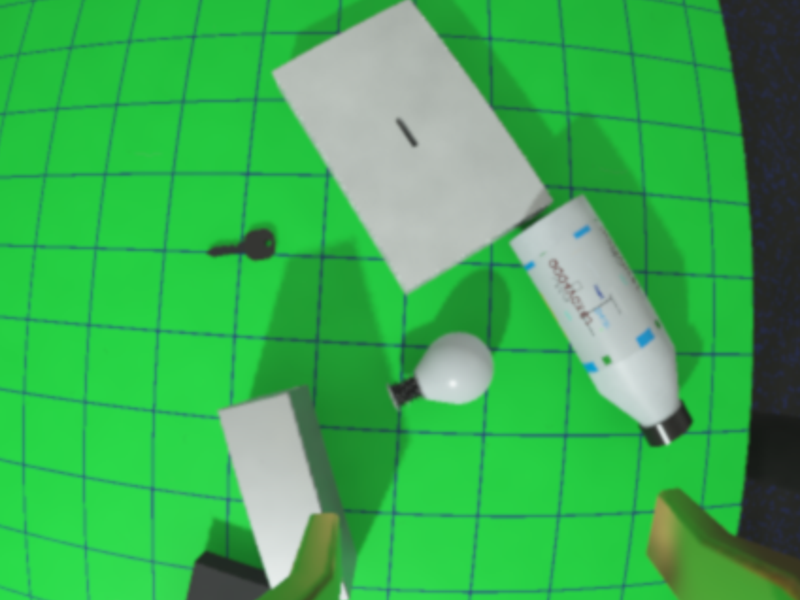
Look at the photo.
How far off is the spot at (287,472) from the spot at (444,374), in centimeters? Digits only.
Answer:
9.4
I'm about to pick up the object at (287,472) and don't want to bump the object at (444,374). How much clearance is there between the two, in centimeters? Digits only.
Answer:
4.4
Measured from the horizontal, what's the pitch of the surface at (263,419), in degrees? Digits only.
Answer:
0
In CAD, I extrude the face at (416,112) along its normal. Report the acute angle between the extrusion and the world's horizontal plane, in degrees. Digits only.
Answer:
90
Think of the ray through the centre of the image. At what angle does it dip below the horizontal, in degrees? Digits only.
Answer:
85
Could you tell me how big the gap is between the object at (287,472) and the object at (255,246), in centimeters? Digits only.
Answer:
7.7
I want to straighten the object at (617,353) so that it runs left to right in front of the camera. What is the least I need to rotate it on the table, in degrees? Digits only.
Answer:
58
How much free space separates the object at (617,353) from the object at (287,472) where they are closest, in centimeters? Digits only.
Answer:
13.8
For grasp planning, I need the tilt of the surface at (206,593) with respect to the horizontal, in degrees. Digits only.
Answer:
0
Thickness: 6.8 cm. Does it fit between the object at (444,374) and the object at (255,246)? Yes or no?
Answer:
Yes.
